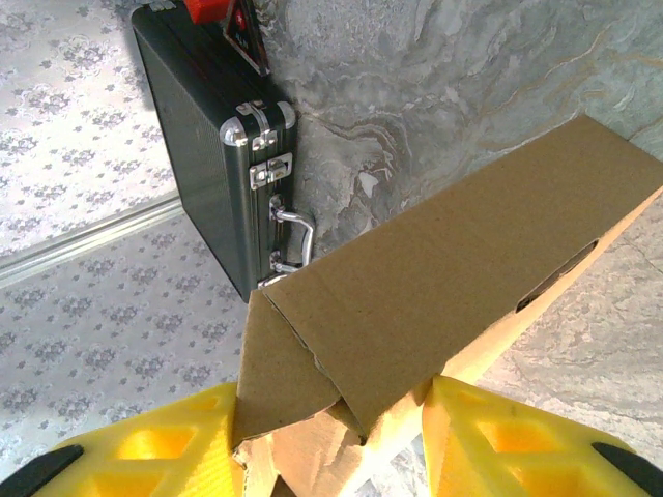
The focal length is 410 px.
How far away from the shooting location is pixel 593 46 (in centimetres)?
13.9

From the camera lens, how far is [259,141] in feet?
1.032

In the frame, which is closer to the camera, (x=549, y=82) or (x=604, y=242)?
(x=604, y=242)

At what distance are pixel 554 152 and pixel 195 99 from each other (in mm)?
277

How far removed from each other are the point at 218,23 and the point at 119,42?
0.277m

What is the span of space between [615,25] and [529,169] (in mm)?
56

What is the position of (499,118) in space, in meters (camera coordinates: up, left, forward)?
(0.059, -0.075, 0.182)

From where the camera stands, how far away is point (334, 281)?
99 mm

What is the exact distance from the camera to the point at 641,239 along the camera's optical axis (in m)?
0.154

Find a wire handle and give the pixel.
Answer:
[295, 233]

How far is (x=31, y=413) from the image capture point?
0.668 meters

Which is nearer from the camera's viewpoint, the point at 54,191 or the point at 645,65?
the point at 645,65

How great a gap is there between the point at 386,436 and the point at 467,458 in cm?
4.1

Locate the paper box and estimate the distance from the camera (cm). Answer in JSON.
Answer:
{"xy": [466, 250], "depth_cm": 10.8}

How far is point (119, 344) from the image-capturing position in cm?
74.2

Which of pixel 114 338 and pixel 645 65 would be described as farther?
pixel 114 338

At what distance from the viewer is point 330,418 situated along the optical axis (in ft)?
0.276

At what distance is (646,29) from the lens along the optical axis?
0.126m

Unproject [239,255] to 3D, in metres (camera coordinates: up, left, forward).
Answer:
(-0.007, 0.101, 0.441)
